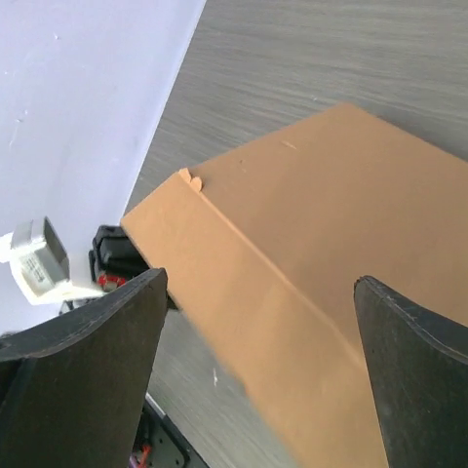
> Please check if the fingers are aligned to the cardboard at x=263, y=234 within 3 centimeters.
No.
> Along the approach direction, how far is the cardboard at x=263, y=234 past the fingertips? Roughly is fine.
7 centimeters.
